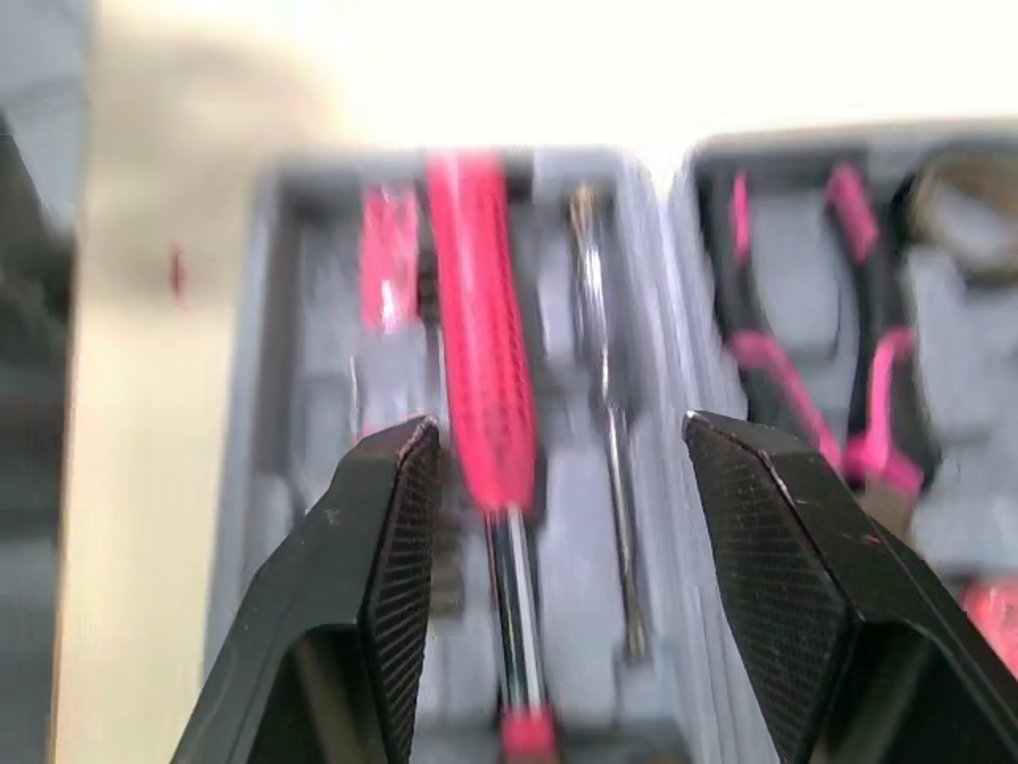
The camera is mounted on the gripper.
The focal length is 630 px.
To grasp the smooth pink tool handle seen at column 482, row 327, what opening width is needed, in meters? 0.021 m.
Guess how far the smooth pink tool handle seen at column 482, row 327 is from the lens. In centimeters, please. 16.8 cm.
